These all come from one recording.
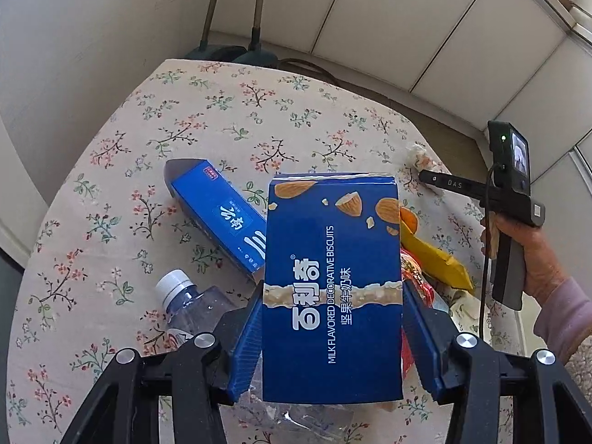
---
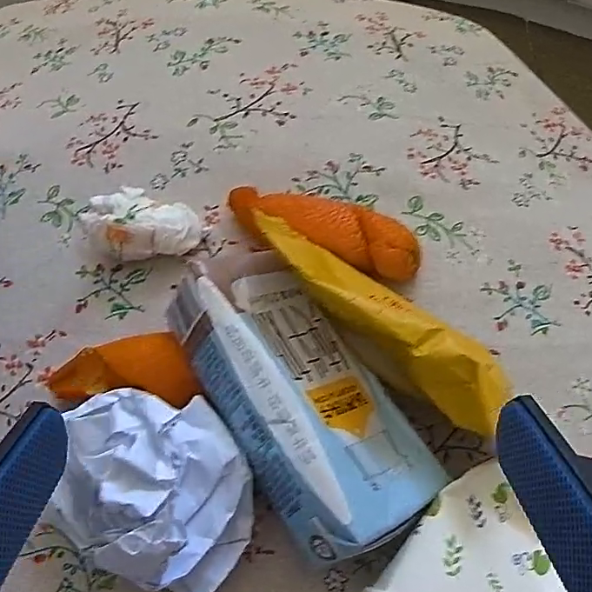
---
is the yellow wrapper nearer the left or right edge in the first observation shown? right
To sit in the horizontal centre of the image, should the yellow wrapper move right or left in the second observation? left
